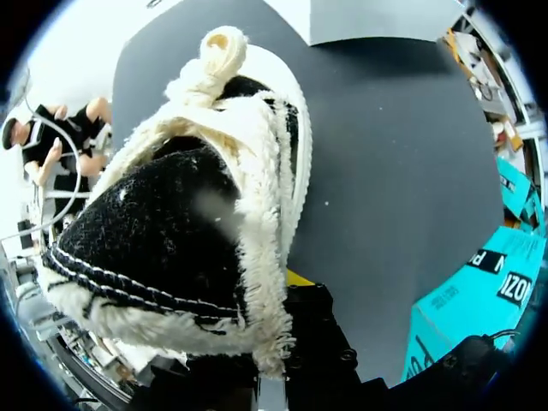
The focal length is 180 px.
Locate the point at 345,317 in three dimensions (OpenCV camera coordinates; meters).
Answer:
(0.094, 0.150, 0.188)

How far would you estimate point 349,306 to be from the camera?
186 mm

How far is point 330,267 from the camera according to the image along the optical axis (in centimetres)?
18.7

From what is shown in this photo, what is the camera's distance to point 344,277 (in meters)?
0.185

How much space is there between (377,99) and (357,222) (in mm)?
147

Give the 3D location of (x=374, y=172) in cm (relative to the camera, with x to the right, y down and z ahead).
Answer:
(10.9, -3.2, 17.2)

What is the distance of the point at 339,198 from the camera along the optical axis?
0.180 metres

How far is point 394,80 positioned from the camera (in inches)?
6.07

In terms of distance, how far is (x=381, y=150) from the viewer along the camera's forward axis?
168mm

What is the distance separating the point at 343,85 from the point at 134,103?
33.0 centimetres

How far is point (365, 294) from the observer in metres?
0.182

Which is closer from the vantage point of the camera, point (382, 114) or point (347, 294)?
point (382, 114)

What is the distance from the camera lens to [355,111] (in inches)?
6.63

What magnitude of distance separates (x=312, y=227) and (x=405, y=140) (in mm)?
152

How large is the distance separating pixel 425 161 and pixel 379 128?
0.074 m

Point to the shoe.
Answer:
(187, 214)
